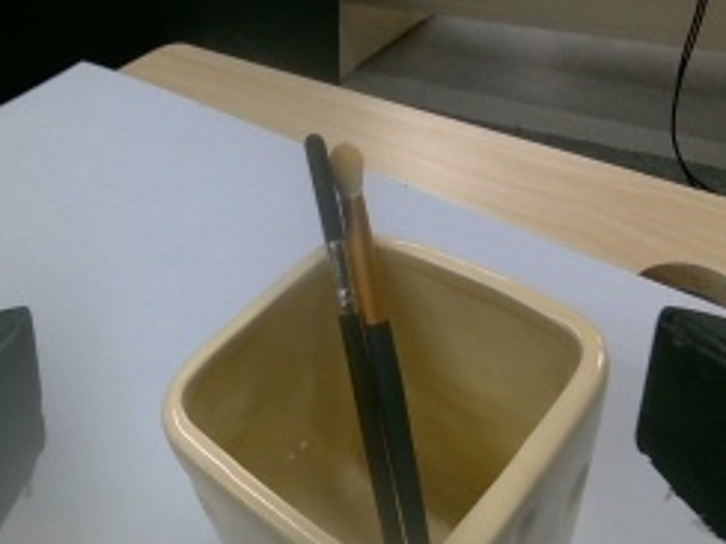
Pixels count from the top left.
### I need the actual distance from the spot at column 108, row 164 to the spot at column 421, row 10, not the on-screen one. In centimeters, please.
Between the spot at column 108, row 164 and the spot at column 421, row 10, the distance is 132.5 centimeters.

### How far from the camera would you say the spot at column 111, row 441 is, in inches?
In this image, the depth of the spot at column 111, row 441 is roughly 10.7 inches.

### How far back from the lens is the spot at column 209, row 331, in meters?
The estimated depth of the spot at column 209, row 331 from the camera is 0.315 meters.

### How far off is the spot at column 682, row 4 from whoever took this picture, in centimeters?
The spot at column 682, row 4 appears at a camera distance of 125.8 centimeters.

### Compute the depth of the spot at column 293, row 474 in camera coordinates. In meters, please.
The depth of the spot at column 293, row 474 is 0.209 meters.

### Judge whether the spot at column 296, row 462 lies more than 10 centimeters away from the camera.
Yes.

